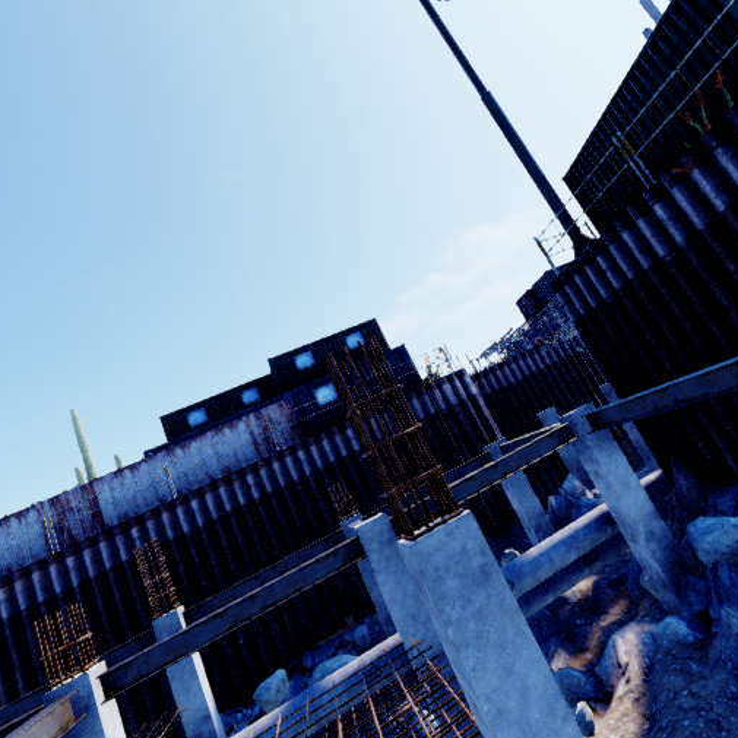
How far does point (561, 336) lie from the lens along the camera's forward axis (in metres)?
23.1

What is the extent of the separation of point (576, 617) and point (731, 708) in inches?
237

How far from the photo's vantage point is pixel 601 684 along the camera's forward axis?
898 cm

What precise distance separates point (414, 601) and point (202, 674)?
7.19 meters

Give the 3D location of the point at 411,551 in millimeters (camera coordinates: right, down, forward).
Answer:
(362, 1458, 3852)

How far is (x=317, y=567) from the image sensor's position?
28.4ft

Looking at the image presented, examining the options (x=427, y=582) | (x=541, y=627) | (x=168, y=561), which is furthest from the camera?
(x=168, y=561)

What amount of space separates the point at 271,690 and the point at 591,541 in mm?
9259

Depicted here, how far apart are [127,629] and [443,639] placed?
16.0 metres

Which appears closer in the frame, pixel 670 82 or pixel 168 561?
pixel 670 82

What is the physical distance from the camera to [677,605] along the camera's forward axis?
8.94 m

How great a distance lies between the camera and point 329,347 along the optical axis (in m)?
25.0

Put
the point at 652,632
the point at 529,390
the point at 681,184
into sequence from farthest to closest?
the point at 529,390 > the point at 652,632 > the point at 681,184

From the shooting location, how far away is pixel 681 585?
8925 mm

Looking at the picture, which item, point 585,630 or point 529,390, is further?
point 529,390

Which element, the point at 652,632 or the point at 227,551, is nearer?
the point at 652,632

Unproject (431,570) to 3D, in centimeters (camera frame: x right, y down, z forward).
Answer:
(52, 160, 383)

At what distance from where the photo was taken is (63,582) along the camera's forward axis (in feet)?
54.5

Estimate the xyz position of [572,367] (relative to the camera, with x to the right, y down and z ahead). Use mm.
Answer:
(11405, -119, 25242)

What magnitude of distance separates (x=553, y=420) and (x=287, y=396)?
11869 millimetres

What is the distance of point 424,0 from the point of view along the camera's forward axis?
1371cm

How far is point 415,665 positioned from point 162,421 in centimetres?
2085

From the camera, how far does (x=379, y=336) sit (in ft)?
83.6
